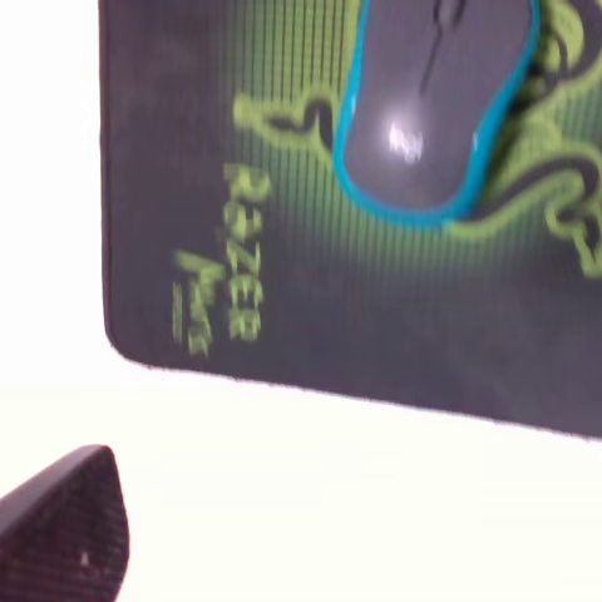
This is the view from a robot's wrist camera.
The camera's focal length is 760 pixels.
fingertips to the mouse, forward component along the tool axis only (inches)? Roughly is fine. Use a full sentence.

Ignoring sideways offset, the mouse is ahead of the fingertips along the gripper's axis by 6 inches.

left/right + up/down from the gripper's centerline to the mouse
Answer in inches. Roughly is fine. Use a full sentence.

To aim the arm at the mouse, jog it 0 inches right and 2 inches up.

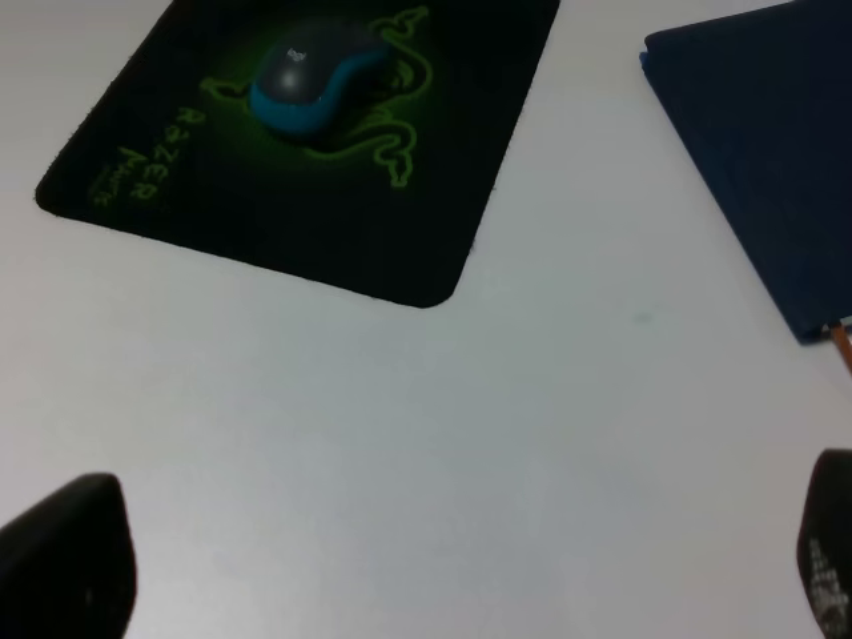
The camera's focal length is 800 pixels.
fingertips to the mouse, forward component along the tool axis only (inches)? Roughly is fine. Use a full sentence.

Ignoring sideways offset, the mouse is ahead of the fingertips along the gripper's axis by 14 inches.

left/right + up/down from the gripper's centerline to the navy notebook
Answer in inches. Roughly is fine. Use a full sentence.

To aim the arm at the navy notebook, jog it 7 inches right and 1 inch up.

